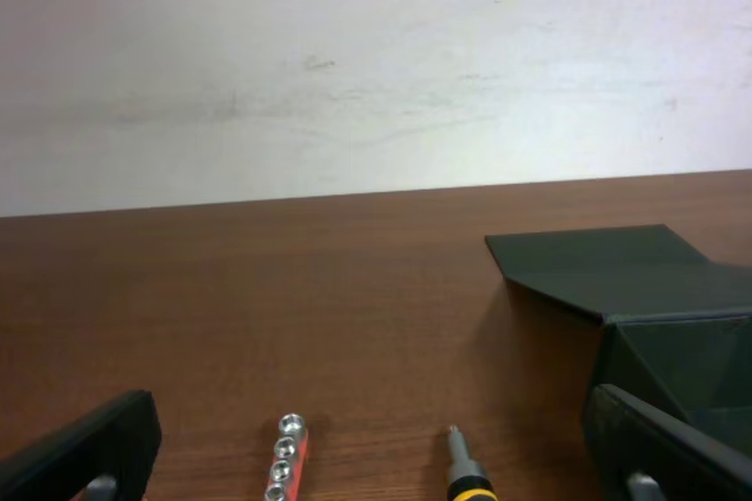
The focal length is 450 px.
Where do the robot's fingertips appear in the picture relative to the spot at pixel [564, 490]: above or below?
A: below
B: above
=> B
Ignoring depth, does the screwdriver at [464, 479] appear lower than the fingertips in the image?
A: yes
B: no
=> A
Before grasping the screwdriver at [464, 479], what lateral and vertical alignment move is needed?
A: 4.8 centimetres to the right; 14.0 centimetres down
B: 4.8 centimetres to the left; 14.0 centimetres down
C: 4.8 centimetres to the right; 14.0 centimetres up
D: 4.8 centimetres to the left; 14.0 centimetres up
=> A
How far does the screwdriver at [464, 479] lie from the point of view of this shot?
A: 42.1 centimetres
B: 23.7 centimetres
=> B
